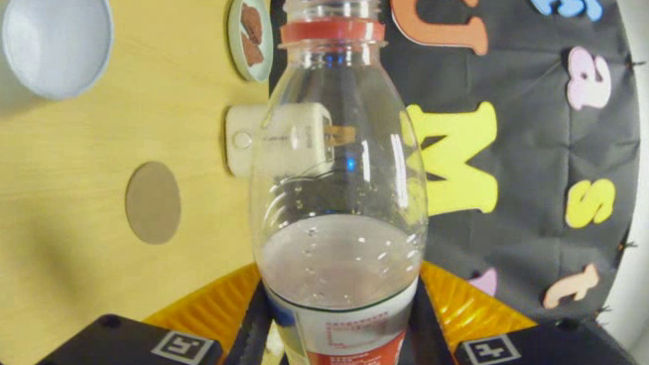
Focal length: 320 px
[request] Between the surface at x=542, y=143 and the surface at x=93, y=219, what's the distance, in m? Format: JSON
[reply] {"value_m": 1.127}
[request] Which object lies further away from the lens, the surface at x=532, y=95 or the surface at x=195, y=12? Format: JSON
[reply] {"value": "surface at x=532, y=95"}
[request] Using depth, how far is the surface at x=187, y=133 from the surface at x=532, y=95, in m? Format: JSON
[reply] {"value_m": 0.987}
[request] Is it the surface at x=187, y=133 or the surface at x=304, y=325 that's closer to the camera? Format: JSON
[reply] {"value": "surface at x=304, y=325"}
[request] Work out how far the surface at x=93, y=219 is from the camera's viewpoint. (Unit: m) Format: JSON
[reply] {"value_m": 0.248}
